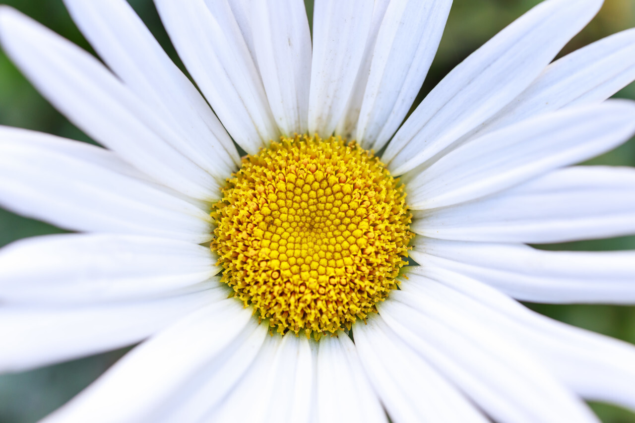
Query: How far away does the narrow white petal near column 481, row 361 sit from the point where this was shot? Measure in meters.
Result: roughly 0.070 m
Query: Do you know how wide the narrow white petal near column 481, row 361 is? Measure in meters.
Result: roughly 0.007 m
